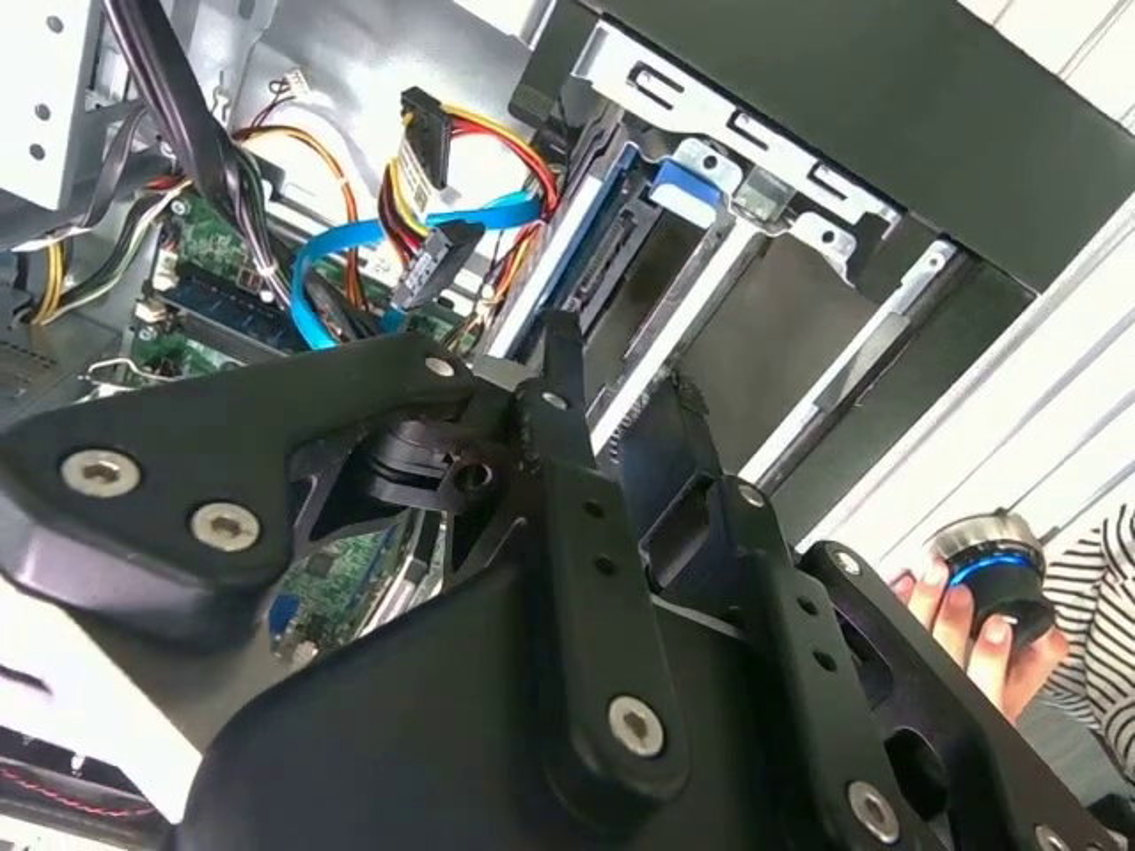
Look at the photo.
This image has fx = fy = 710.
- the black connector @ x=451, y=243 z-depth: 15.3 centimeters
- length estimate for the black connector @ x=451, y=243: 2.4 centimeters
